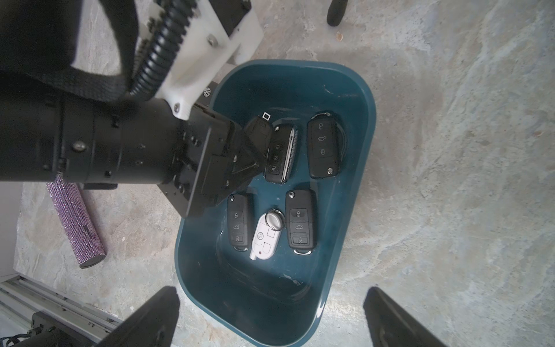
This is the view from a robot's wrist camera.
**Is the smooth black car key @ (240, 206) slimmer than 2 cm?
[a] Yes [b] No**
b

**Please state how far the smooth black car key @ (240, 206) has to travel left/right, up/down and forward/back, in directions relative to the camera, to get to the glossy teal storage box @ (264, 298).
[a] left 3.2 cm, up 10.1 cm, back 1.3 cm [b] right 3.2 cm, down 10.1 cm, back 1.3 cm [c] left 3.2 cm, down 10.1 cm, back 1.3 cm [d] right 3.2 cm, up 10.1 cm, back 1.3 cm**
b

